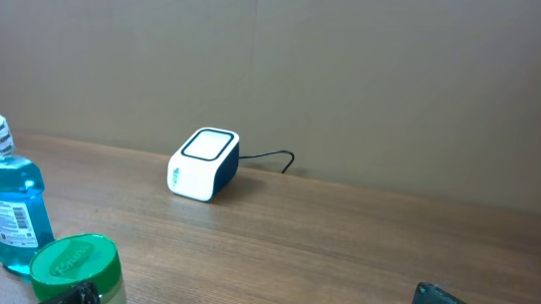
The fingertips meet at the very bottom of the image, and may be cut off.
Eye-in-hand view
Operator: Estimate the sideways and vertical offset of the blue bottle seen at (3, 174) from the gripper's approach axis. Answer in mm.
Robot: It's 242 millimeters left and 52 millimeters down.
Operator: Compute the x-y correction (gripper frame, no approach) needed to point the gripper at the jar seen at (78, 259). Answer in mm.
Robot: You'd move 147 millimeters left and 99 millimeters down.
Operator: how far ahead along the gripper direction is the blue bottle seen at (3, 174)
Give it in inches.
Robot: Still 8.1 inches.
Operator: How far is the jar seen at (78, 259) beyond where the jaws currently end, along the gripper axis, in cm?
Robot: Still 14.0 centimeters.
